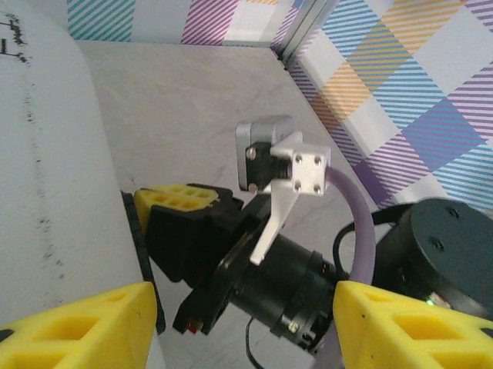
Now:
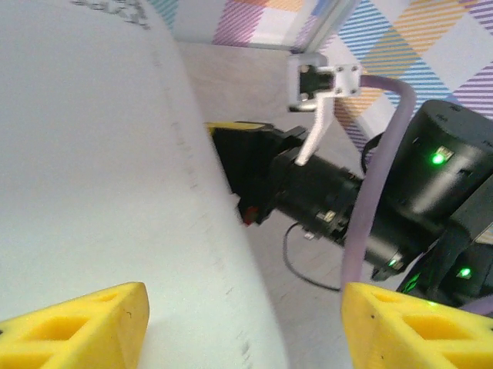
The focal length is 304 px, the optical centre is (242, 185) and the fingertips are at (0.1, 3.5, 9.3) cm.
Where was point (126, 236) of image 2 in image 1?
out of view
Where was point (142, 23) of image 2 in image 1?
[16, 53]
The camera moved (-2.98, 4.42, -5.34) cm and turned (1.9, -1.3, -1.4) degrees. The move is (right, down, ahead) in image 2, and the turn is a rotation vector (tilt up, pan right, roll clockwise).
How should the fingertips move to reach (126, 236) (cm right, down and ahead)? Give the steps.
Match in image 1: out of view, so can't triangulate
Depth by eye ~ 11.7 cm
Right of the camera = (x - centre x) * depth / focal length = (126 - 242) * 11.7 / 304 = -4.5 cm
Down from the camera = (y - centre y) * depth / focal length = (236 - 185) * 11.7 / 304 = 2.0 cm
From the fingertips = (right, down, depth) - fingertips = (-4.5, 2.0, 11.7) - (0.1, 3.5, 9.3) = (-4.6, -1.5, 2.4) cm
Would closing now pinch that exact spot? no
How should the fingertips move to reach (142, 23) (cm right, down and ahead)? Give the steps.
Match in image 1: (16, 53)
Lens distortion: small
With the camera's turn undone = (16, 53) rotated by (-1.9, 1.3, 1.4) degrees = (33, 62)
Parallax in x = 33 - 142 = -109 px
Pixels from centre = 33 - 242 = -209 px
Depth = (focal length * move right - pixels from centre * move ahead) / parallax = (304 * (-2.98) - (-209) * (-5.34)) / (-109) = (-905.92 - 1116.06) / (-109) = -2021.98 / (-109) = 18.6 cm
Right of the camera ~ -6.1 cm
Down from the camera ~ -10.1 cm
From the fingertips = (right, down, depth) - fingertips = (-6.1, -10.1, 18.6) - (0.1, 3.5, 9.3) = (-6.2, -13.6, 9.3) cm
Would closing now pinch that exact spot? no
